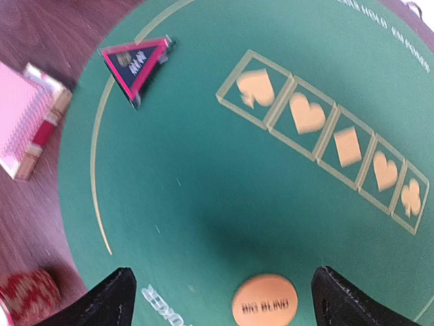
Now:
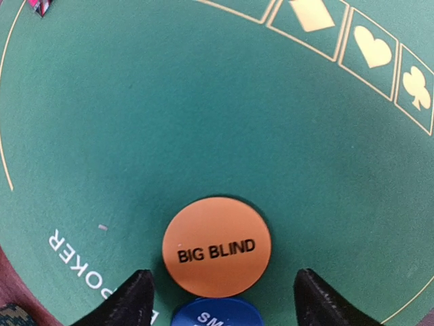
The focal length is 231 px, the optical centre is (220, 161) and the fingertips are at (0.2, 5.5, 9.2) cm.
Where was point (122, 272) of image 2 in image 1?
[201, 318]
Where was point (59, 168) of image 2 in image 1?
[160, 246]
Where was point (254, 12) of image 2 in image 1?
[311, 148]
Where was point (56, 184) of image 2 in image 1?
[157, 256]
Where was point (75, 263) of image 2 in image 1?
[164, 310]
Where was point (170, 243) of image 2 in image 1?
[237, 301]
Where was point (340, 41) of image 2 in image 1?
[362, 170]
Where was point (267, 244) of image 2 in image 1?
[296, 304]
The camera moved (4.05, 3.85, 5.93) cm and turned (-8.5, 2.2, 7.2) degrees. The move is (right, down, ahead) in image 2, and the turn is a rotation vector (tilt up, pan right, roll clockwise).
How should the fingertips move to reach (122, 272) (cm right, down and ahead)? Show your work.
Match in image 1: (201, 318)
Lens distortion: too large to triangulate
Depth ≈ 9.7 cm
Right of the camera ≈ -4.8 cm
Down from the camera ≈ 5.4 cm
Offset = (right, down, depth) − fingertips = (-4.8, 5.4, 9.7) − (0.2, 5.5, 9.2) = (-5.0, -0.1, 0.5) cm
Would the fingertips close on that exact spot? maybe
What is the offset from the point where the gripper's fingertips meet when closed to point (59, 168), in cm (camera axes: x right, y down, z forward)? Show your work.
Match in image 1: (160, 246)
Lens distortion: too large to triangulate
Depth ≈ 9.7 cm
Right of the camera ≈ -8.2 cm
Down from the camera ≈ 0.4 cm
Offset = (right, down, depth) − fingertips = (-8.2, 0.4, 9.7) − (0.2, 5.5, 9.2) = (-8.4, -5.1, 0.5) cm
Would the fingertips close on that exact spot? no
